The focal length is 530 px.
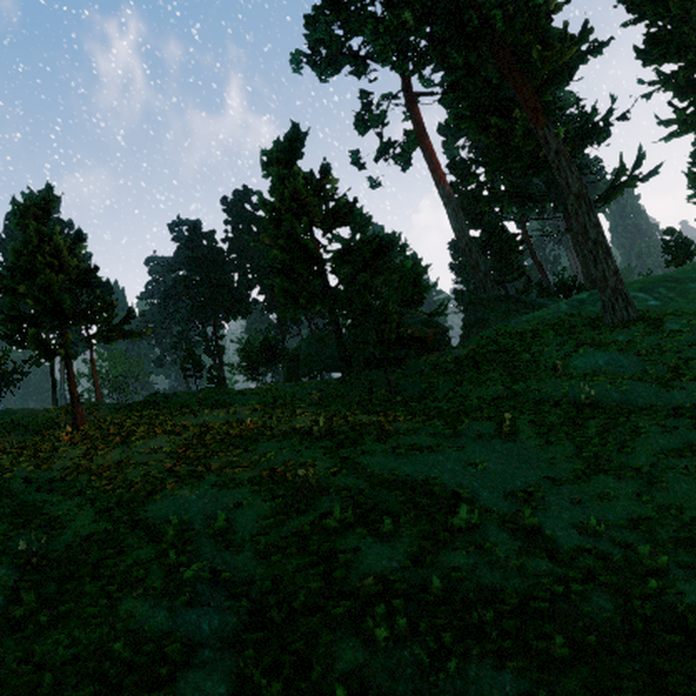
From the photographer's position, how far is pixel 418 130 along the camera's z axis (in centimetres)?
5259

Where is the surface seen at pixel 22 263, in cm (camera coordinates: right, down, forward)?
(-1698, -437, 2559)

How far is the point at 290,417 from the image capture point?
20766 millimetres

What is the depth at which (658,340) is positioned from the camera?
28002 mm

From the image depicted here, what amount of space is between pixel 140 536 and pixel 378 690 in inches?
265

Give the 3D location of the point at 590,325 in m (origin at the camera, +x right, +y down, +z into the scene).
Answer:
(13.59, -1.32, 32.78)

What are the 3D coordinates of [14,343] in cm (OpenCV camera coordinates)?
(-1840, -21, 2706)

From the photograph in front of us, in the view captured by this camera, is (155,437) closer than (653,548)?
No

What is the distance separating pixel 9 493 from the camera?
15173 mm

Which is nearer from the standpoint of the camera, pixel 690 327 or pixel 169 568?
pixel 169 568

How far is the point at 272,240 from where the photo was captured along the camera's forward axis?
99.7ft

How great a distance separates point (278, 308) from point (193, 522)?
2217 inches

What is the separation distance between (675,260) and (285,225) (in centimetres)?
4130

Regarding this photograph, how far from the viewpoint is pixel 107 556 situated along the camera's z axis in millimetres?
11511

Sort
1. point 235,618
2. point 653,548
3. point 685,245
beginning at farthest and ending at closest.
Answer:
point 685,245
point 653,548
point 235,618

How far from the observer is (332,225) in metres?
34.7

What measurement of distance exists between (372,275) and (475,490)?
1949cm

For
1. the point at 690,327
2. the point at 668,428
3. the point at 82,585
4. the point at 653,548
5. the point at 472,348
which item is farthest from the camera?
the point at 472,348

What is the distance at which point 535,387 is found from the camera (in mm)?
23133

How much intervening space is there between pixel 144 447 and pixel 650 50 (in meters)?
60.2

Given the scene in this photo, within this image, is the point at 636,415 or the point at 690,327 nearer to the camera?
the point at 636,415

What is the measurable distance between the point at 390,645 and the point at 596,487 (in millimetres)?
9481

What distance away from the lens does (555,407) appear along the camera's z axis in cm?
2077
